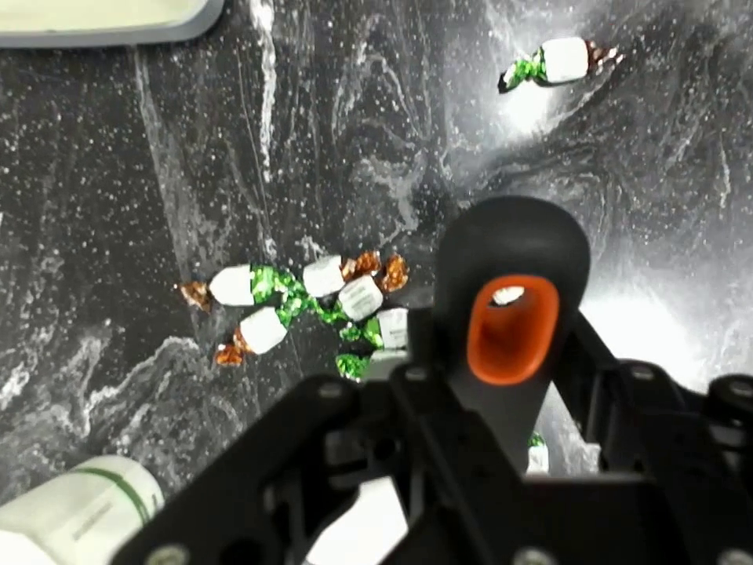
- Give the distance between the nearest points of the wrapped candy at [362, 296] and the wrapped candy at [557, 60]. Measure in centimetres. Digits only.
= 10.5
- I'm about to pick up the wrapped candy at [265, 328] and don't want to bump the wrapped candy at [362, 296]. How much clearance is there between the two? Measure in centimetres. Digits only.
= 1.5
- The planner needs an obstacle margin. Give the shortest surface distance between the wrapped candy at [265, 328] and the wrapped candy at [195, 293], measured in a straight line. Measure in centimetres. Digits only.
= 1.8
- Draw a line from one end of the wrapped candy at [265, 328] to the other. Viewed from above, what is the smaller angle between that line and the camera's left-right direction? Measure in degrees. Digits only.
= 41
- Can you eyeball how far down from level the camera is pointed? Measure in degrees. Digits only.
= 84
